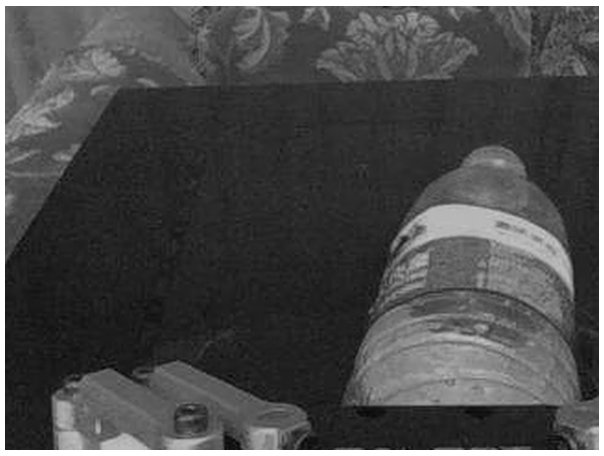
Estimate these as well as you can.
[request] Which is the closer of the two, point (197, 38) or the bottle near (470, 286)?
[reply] The bottle near (470, 286).
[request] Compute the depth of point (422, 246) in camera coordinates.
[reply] 9.4 in.
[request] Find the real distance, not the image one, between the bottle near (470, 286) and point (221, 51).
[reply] 48.9 in.
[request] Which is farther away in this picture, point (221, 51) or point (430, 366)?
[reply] Point (221, 51).
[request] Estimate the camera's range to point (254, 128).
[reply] 18.3 in.
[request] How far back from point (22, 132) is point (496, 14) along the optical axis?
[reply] 15.4 in.
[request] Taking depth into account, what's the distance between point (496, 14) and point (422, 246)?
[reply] 51.2 in.
